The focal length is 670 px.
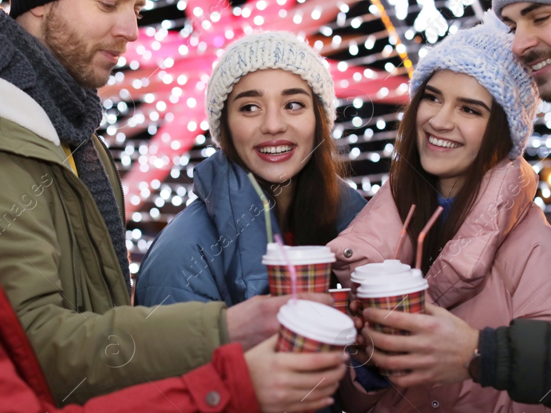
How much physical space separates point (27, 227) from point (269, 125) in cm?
83

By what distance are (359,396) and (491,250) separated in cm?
46

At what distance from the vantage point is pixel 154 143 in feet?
18.9

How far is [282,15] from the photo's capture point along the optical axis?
4884 mm

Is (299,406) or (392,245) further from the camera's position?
(392,245)

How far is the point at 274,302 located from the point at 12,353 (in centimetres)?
49

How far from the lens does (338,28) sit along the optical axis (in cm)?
498

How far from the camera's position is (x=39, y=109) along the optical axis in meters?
1.54

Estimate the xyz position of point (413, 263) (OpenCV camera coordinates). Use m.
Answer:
(0.37, 0.15, 1.83)

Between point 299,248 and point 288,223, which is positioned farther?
point 288,223

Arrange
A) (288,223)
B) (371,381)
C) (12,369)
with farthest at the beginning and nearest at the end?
(288,223) > (371,381) > (12,369)

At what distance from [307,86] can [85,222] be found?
838 millimetres

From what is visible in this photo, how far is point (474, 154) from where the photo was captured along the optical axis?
6.02ft

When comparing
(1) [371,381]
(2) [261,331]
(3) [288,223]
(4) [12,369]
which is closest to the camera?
(4) [12,369]

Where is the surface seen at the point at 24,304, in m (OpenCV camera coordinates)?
(-0.48, 0.19, 1.25)

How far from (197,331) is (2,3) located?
17.4 feet

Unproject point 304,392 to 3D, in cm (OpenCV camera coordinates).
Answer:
(5, 30, 109)

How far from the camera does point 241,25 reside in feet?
16.5

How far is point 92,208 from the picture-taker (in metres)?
1.54

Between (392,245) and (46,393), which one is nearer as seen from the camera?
(46,393)

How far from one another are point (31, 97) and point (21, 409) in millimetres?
848

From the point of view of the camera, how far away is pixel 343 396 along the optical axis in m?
1.68

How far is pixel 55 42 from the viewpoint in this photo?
78.7 inches
